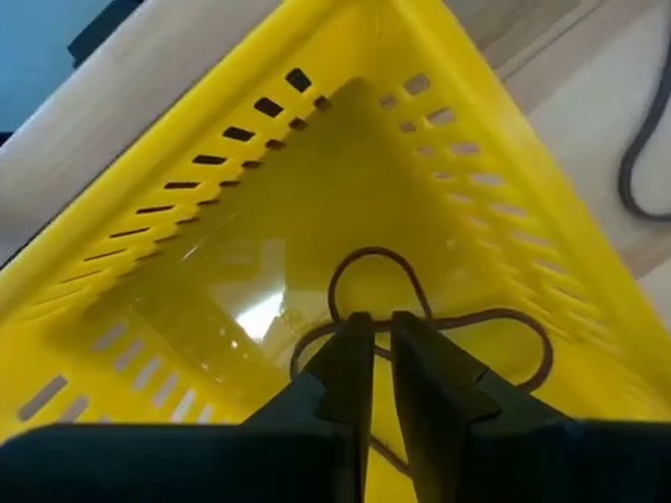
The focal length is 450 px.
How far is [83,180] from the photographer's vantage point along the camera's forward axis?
0.125 meters

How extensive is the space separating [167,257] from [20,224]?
0.141ft

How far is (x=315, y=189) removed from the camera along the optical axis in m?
0.121

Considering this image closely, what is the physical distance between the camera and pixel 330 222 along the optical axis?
0.124m

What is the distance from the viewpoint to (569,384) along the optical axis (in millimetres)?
134

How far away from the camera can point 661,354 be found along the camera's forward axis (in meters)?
0.073

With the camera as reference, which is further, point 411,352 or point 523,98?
point 523,98

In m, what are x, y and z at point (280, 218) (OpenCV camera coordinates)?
(-0.015, -0.009, 0.124)

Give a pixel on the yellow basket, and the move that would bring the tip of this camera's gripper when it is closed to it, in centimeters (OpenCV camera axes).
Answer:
[312,182], offset (-1.8, -3.8, 1.2)

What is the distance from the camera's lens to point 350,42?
7.7 cm

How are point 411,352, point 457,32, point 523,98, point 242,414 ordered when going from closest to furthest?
point 457,32
point 411,352
point 523,98
point 242,414

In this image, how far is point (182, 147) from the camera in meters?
0.071

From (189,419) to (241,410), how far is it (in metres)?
0.018

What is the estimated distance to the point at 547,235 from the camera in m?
0.075

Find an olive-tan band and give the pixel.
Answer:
[375, 266]

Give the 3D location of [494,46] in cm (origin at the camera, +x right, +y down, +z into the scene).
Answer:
(4.0, -5.1, 11.2)

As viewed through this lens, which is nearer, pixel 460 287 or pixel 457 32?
pixel 457 32

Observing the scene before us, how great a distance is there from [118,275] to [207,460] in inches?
3.75

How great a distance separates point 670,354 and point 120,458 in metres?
0.081
